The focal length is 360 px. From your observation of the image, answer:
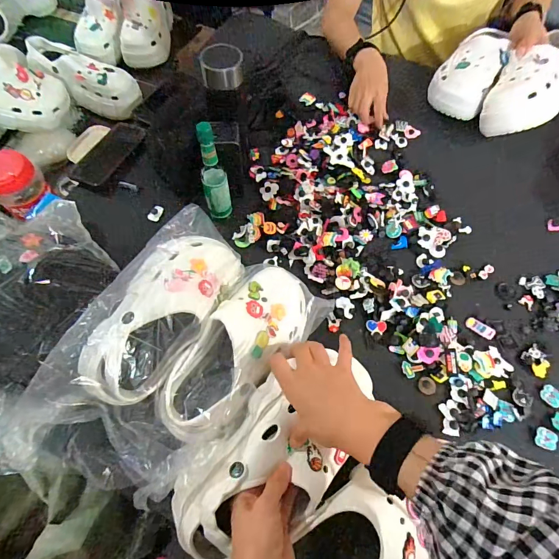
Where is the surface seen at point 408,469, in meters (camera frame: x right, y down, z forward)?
(0.094, 0.138, 0.263)

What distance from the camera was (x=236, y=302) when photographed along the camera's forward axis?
45.4 centimetres

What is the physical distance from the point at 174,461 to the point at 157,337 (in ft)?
0.43

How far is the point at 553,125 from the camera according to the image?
65.2 centimetres

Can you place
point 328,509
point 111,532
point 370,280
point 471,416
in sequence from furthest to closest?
1. point 111,532
2. point 370,280
3. point 471,416
4. point 328,509

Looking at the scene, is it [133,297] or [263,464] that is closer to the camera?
[263,464]

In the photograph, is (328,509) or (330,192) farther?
(330,192)

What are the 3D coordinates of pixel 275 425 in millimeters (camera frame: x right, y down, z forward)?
(-4, 160, 395)

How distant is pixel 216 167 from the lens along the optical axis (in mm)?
529

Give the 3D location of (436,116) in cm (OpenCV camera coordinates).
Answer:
(31.9, -33.3, 73.1)

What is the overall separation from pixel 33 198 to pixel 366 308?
0.62 metres

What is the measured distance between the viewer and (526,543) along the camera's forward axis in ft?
0.68

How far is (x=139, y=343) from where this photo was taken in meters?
0.40

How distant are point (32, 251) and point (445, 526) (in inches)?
21.81

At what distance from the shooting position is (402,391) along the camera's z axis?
1.659 feet

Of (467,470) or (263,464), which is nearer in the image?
(467,470)

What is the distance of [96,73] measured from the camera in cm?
77.8

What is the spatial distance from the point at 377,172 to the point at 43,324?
0.58 metres

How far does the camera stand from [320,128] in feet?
2.26

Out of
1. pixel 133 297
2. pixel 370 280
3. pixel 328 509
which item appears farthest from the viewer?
pixel 370 280

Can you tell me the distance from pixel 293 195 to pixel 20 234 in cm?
41.9

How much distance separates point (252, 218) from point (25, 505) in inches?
36.10

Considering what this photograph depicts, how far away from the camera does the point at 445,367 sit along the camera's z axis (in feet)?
1.66
